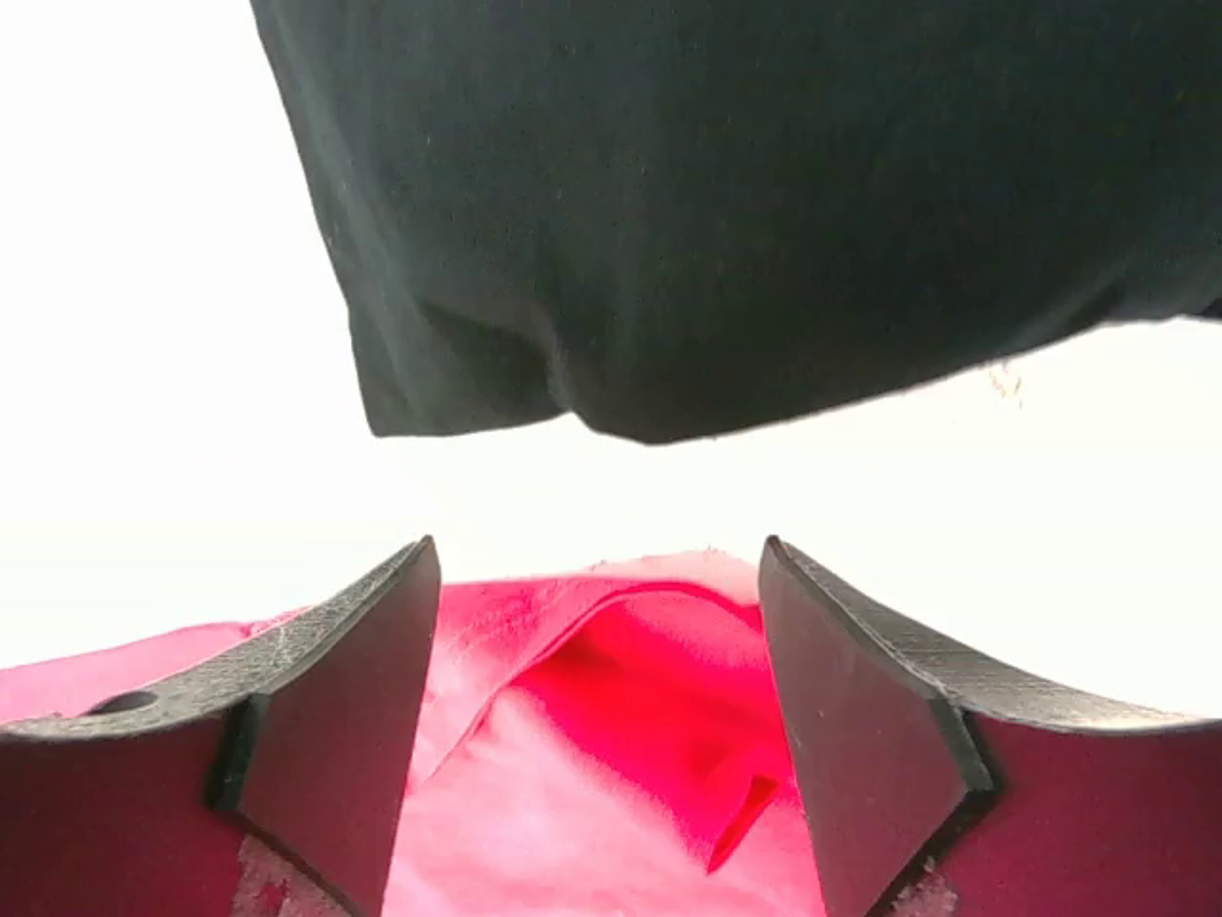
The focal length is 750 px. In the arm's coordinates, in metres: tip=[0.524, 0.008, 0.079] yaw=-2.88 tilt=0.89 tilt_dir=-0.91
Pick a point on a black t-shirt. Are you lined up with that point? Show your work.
Black t-shirt: at (680, 218)
Where the gripper would land, going straight down: (703, 519)
Offset right in the picture ≈ 0.021 m (as if seen from straight overhead; perspective puts the point's pixel left of the landing spot)
Offset up in the picture ≈ 0.063 m
Picture right, in the arm's axes = (cos(yaw), sin(yaw)) = (cos(-2.88), sin(-2.88)) = (-0.966, -0.259)
Picture up, in the arm's axes = (-sin(yaw), cos(yaw)) = (0.259, -0.966)
Move = offset right × picture right + offset up × picture up = 0.021 × (-0.966, -0.259) + 0.063 × (0.259, -0.966) = (-0.004, -0.066) m
Goal = tip + move = (0.524, 0.008) + (-0.004, -0.066) = (0.520, -0.058) m
Distance to move = √((-0.004)² + (-0.066)²) = 0.066 m
Lined up (within 0.02 m)? 0.066 ≥ 0.02, so no
